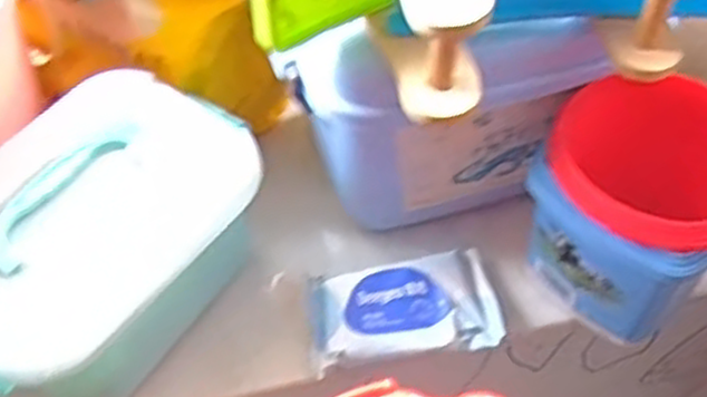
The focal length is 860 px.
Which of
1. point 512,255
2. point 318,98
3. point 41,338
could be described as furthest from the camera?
point 512,255

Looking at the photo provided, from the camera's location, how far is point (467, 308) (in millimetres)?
580

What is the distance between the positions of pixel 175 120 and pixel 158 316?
12.8cm

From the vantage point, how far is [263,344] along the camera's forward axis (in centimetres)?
58.3

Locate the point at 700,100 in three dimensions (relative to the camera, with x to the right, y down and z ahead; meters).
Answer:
(0.219, -0.062, 0.530)

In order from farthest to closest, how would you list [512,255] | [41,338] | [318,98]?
[512,255], [318,98], [41,338]

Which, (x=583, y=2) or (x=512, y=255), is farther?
(x=512, y=255)

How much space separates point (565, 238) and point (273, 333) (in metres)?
0.21

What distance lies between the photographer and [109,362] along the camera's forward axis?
536 mm

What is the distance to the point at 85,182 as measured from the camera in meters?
0.53

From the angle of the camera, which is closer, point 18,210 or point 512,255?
point 18,210

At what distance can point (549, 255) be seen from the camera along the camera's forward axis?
0.57 meters

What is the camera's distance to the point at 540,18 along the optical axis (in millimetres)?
517

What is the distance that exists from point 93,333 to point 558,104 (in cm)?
32.9

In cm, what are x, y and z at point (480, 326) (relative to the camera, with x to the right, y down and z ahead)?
(8.5, 8.6, 57.2)

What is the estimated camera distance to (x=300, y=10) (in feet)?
1.56

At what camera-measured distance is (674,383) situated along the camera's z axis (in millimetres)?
820

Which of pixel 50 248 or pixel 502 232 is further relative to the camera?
pixel 502 232

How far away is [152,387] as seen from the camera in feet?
1.83

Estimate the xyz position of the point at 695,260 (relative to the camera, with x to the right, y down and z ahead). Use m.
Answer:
(0.198, 0.036, 0.487)

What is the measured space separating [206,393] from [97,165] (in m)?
0.16

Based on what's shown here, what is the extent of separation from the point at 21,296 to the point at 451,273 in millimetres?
275

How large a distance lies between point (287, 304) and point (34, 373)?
0.18 m
